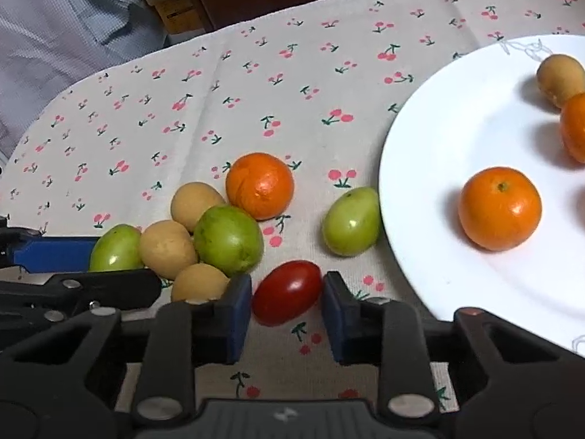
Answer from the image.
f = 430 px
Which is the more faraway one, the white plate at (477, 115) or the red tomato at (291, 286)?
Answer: The white plate
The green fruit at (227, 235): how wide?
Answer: Roughly 3.2 centimeters
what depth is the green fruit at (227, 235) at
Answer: Roughly 17.9 centimeters
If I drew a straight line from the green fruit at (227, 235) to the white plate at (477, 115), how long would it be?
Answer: Roughly 13.7 centimeters
